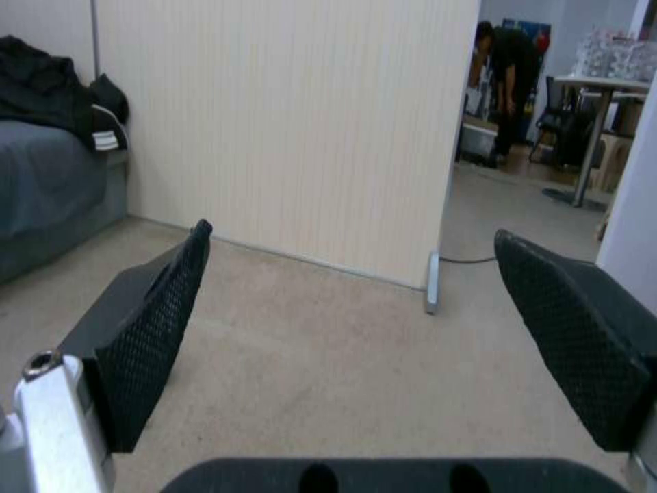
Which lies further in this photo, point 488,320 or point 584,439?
point 488,320

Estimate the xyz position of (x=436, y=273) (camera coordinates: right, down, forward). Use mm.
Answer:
(336, 61, 1073)

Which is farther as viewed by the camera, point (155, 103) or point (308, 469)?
point (155, 103)

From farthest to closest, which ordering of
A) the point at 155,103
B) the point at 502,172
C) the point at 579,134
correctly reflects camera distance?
the point at 579,134, the point at 502,172, the point at 155,103

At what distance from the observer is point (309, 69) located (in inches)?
41.95

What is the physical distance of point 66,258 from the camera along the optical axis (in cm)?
101.7

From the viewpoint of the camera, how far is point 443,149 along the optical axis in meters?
1.048

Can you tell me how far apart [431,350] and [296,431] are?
0.419 meters

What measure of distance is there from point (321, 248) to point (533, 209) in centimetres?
186.0

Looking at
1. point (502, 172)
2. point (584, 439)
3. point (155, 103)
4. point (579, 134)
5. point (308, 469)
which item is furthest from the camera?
point (579, 134)

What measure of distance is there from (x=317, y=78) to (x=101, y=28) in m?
0.782

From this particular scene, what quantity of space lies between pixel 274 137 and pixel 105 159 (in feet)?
1.846

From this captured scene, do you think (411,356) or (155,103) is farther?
(155,103)

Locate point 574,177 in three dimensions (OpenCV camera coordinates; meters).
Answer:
(2.778, -0.603, 3.813)

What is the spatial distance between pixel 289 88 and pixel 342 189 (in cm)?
29.9

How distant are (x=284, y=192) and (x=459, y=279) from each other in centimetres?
69.3

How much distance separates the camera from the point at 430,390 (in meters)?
0.766

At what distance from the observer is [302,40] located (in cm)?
105.1

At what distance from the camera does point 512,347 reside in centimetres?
94.8

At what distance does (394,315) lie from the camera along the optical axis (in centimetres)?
100.6

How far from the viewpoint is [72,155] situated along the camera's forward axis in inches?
38.49

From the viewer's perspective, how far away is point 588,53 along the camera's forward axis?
249.2 cm

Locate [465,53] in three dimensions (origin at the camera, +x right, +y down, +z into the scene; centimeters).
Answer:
(39.5, -43.0, 98.7)
